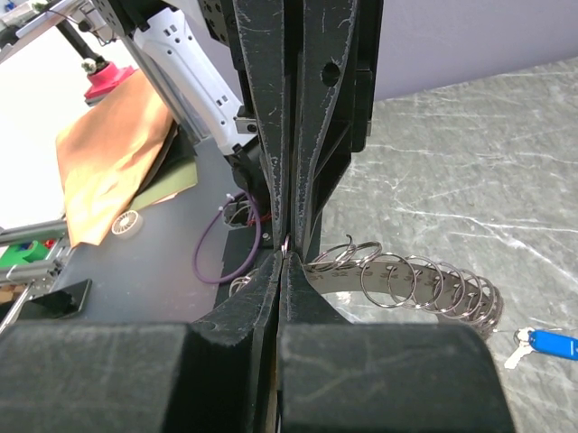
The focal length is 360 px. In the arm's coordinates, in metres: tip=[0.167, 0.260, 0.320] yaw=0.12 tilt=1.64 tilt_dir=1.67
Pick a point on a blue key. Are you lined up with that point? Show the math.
Blue key: pixel (545, 342)
Where the gripper would land, going straight down: (382, 431)
Offset right in the picture ≈ 0.179 m
Offset up in the picture ≈ 0.069 m
Picture right, in the arm's axes = (cos(yaw), sin(yaw)) = (cos(0.12), sin(0.12)) = (0.993, 0.120)
Picture up, in the arm's axes = (-sin(yaw), cos(yaw)) = (-0.120, 0.993)
Move = offset right × picture right + offset up × picture up = 0.179 × (0.993, 0.120) + 0.069 × (-0.120, 0.993) = (0.169, 0.090) m
Target = tip + move = (0.167, 0.260) + (0.169, 0.090) = (0.336, 0.350) m
Distance to move = √(0.169² + 0.090²) = 0.191 m
Lined up (within 0.02 m)? 0.191 ≥ 0.02, so no
